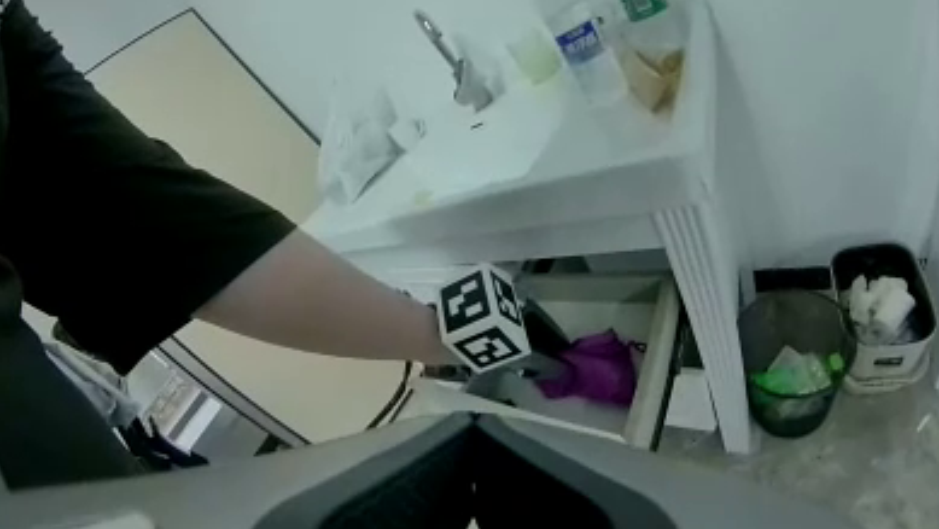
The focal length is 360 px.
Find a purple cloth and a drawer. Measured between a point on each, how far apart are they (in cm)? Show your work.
Purple cloth: at (602, 370), depth ≈ 42.9 cm
Drawer: at (640, 305), depth ≈ 49.9 cm
Difference across the image ≈ 10.3 cm
Depth difference = 49.9 - 42.9 = 7.0 cm
Distance = √(difference across the image² + depth difference²) = √(10.3² + 7.0²) = 12.5 cm
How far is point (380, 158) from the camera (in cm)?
100.4
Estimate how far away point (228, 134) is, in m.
1.22
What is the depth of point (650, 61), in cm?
43.4
